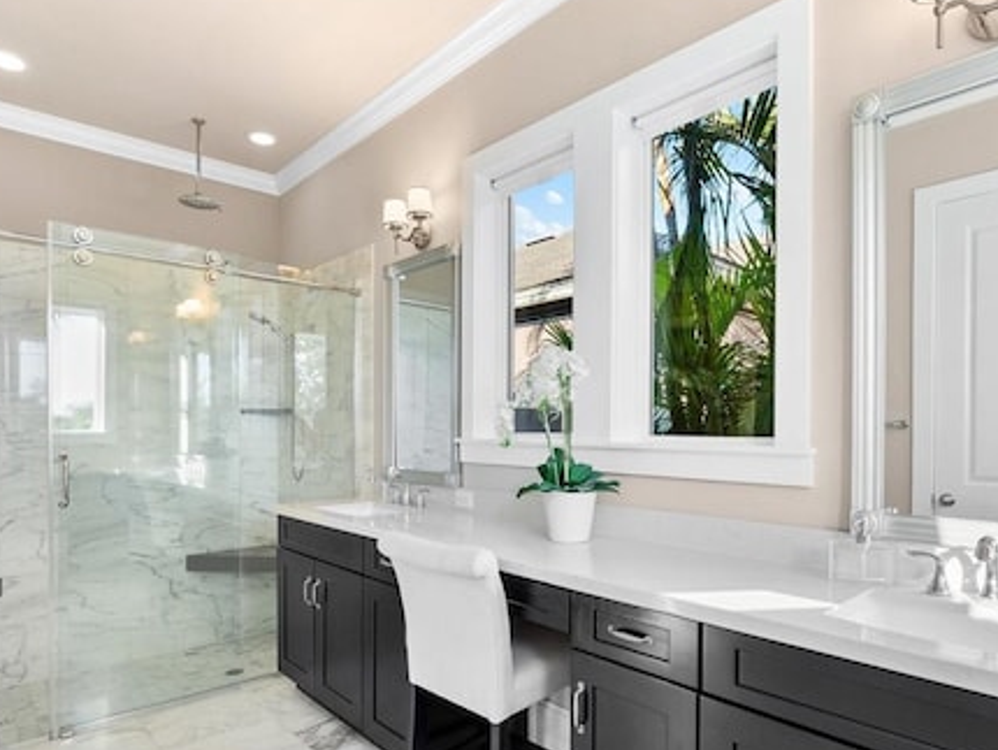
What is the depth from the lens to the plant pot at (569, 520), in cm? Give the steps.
Opposite edges: (542, 502), (596, 502)
Real size across the line of sight ≈ 16.8 cm
Apparent size = 596 - 542 = 54 px
Focal length ≈ 670 px
Distance = focal length × real size / apparent size = 670 × 16.8 / 54 = 208.4 cm
